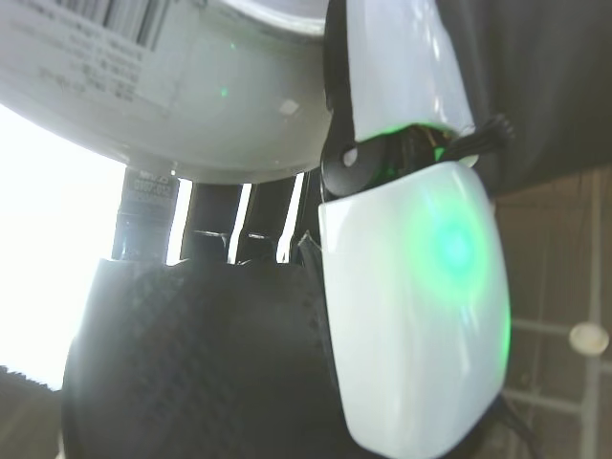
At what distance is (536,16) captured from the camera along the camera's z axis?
0.607 m

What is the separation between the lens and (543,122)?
0.751 metres

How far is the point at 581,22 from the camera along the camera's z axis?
579mm

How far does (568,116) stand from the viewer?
2.342 ft
